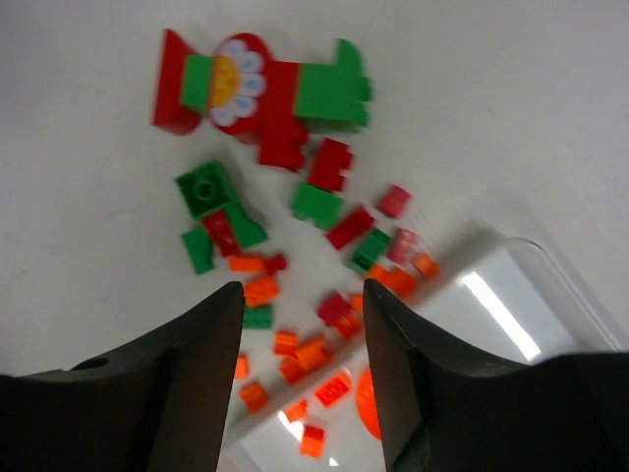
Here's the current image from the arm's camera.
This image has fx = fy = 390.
Pushing the small green lego seen at 198,69 from its left side in the image, would it travel toward the edge or the middle of the photo?
Answer:
the middle
If the photo were flipped upside down, which of the small green lego seen at 198,69 or the small green square brick seen at 258,319 would end up nearer the top edge?
Answer:
the small green square brick
If the image is covered over from the top downward, is the small green lego seen at 198,69 hidden before the small green square brick seen at 258,319?
Answer:
yes
